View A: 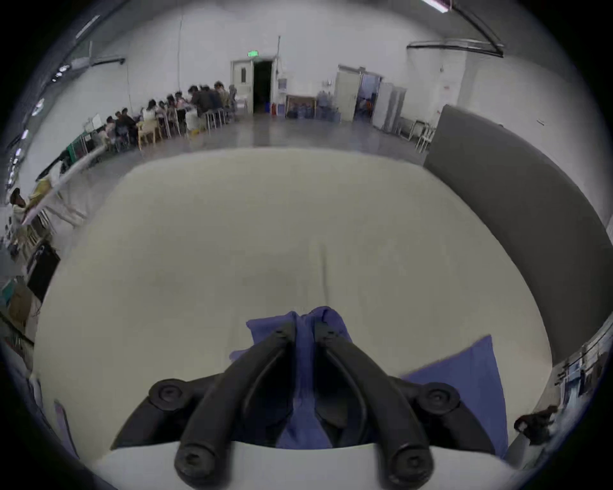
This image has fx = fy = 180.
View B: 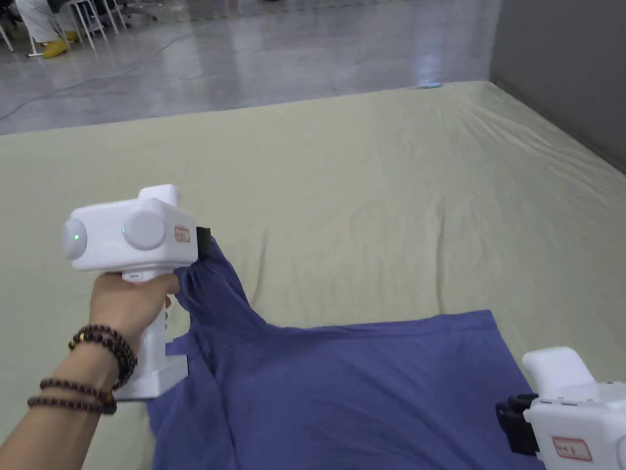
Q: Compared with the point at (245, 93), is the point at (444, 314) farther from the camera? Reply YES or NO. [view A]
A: NO
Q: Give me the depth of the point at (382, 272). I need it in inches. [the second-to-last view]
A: approximately 15.2 inches
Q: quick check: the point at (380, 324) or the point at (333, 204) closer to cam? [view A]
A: the point at (380, 324)
